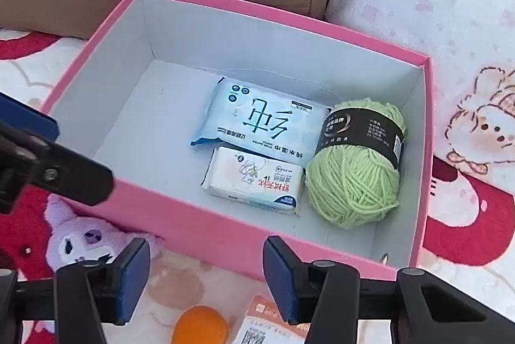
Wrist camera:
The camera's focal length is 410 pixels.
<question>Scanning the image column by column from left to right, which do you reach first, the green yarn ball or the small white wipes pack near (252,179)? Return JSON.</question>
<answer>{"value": "the small white wipes pack"}</answer>
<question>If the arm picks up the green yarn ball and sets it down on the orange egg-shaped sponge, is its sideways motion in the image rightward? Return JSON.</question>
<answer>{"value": "no"}</answer>
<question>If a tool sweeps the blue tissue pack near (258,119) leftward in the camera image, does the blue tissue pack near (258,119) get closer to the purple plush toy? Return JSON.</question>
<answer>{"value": "yes"}</answer>
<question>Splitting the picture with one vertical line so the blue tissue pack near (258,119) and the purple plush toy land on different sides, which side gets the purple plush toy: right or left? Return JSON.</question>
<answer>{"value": "left"}</answer>
